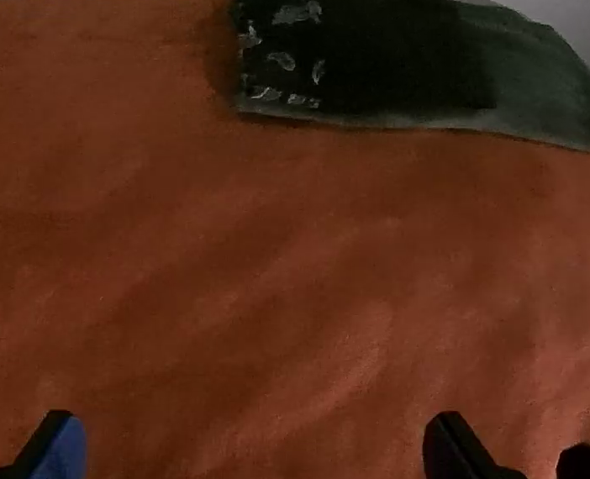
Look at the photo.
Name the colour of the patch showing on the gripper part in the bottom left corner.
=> It is blue.
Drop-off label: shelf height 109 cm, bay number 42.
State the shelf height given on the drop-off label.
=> The shelf height is 109 cm.
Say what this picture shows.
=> A dark piece of cloth with pale markings at one end lies at the top of a rust-coloured surface, with parts of a gripper visible along the bottom edge.
Need depth of the spot at [343, 46] from the camera. [mm]
=> 522 mm.
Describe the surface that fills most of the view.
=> It is a slightly wrinkled, reddish-brown surface that looks like fabric.
